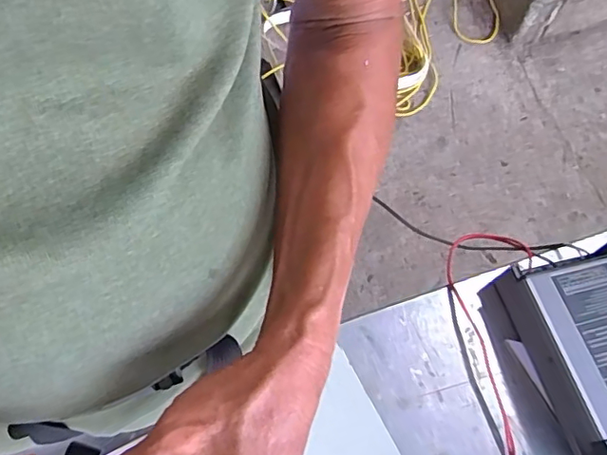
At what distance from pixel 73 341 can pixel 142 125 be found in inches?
4.16

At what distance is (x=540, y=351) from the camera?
47.1 centimetres

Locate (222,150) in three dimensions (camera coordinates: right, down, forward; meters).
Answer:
(-0.041, -0.039, 0.274)

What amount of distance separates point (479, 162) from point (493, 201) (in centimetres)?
11.9

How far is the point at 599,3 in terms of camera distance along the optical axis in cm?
165.2

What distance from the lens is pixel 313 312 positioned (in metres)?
0.265

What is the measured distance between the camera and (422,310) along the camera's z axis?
49.9 cm

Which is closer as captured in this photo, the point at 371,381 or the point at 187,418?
the point at 187,418

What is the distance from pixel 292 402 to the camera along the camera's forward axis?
24.9cm

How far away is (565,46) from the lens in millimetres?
1673

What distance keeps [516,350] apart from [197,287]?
1.119 ft

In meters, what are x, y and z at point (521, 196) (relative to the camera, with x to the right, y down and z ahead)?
(0.576, -0.081, 1.481)

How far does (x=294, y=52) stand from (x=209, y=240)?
0.151 meters

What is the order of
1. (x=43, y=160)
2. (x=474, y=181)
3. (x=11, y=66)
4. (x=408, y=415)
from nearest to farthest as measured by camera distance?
(x=11, y=66) → (x=43, y=160) → (x=408, y=415) → (x=474, y=181)

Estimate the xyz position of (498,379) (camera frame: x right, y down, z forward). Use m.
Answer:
(0.170, 0.134, 0.481)

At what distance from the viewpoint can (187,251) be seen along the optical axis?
0.264 m

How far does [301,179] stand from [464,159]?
127.9cm

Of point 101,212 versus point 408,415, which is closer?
point 101,212

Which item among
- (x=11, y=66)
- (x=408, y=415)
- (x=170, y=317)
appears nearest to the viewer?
(x=11, y=66)

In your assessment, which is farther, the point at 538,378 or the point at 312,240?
the point at 538,378

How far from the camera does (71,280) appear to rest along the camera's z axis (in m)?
0.228

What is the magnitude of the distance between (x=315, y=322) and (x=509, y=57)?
5.327 feet

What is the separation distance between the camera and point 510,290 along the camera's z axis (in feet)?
1.603
